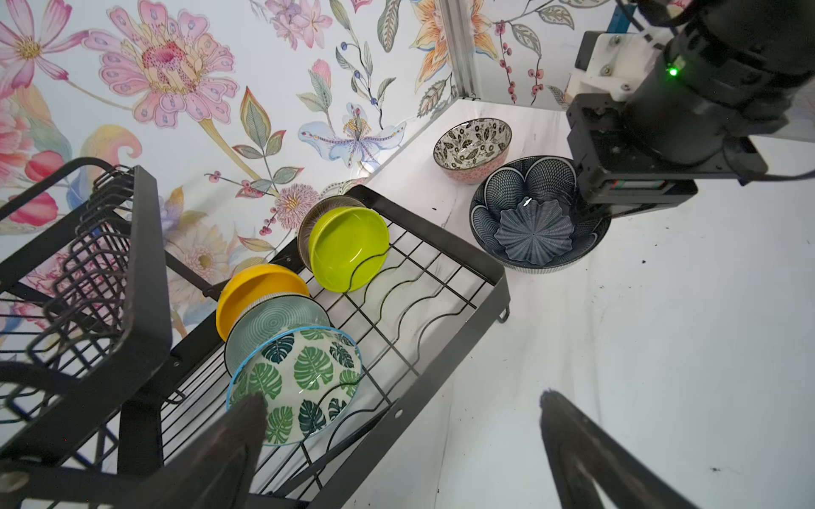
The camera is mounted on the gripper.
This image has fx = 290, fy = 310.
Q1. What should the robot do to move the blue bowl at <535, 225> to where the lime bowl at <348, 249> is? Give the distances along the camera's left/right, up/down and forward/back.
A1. 21.1 cm left, 2.3 cm down, 11.5 cm forward

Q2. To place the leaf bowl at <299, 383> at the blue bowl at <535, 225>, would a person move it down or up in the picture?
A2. up

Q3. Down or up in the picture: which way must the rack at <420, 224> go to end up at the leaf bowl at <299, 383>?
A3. down

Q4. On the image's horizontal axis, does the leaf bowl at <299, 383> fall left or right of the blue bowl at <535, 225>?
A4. left

